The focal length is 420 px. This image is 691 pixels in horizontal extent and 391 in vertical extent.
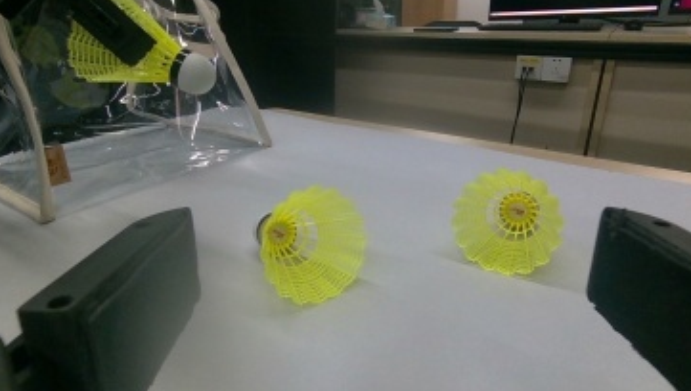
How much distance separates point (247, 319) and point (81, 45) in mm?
197

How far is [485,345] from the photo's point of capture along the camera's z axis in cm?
19.8

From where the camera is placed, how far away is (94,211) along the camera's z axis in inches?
13.89

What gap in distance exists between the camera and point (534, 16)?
50.37 inches

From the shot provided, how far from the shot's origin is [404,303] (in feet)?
0.756

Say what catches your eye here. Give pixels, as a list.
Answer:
- clear bag [113, 117]

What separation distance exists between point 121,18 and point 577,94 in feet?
3.734

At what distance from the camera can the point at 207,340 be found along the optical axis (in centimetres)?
20.8

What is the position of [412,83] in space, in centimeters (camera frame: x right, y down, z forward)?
(22.6, -37.6, 139.3)

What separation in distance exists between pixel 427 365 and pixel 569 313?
88 millimetres

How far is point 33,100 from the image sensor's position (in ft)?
1.170

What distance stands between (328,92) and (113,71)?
0.979 meters

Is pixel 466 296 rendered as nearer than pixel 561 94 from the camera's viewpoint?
Yes

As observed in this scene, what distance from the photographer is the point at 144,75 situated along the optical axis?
0.271 meters

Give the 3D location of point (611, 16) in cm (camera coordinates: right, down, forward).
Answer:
(76.3, -51.3, 116.4)

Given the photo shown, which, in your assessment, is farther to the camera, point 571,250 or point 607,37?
point 607,37

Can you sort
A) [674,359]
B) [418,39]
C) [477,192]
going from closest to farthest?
[674,359] < [477,192] < [418,39]

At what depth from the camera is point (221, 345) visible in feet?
0.671
